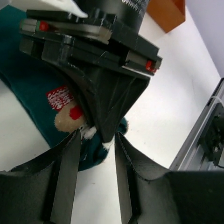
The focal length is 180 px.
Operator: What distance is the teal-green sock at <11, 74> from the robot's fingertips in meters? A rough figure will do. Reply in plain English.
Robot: Something like 0.10 metres.
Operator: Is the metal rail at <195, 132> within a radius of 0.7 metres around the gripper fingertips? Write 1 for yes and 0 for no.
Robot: 1
